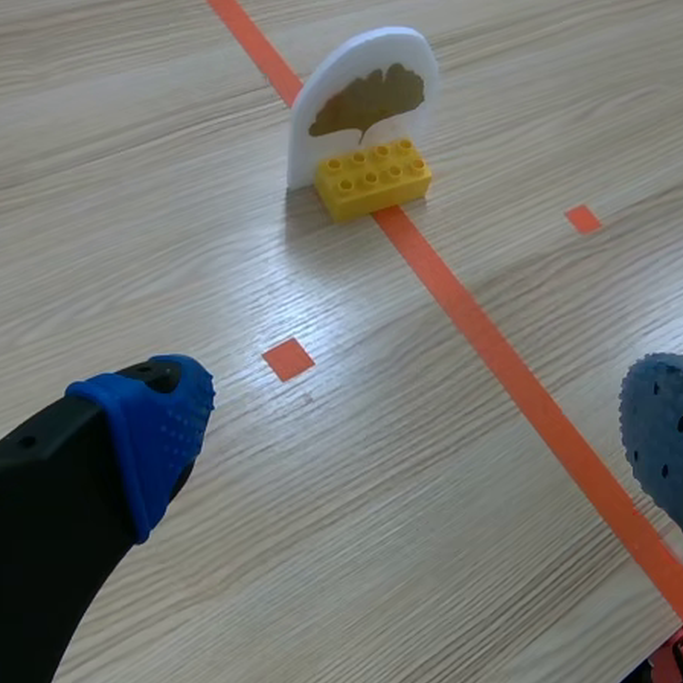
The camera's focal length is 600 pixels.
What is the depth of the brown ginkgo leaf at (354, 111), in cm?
32.2
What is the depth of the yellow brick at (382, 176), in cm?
36.5
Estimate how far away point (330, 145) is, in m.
0.343
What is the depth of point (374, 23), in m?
0.457
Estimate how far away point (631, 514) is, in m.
0.300
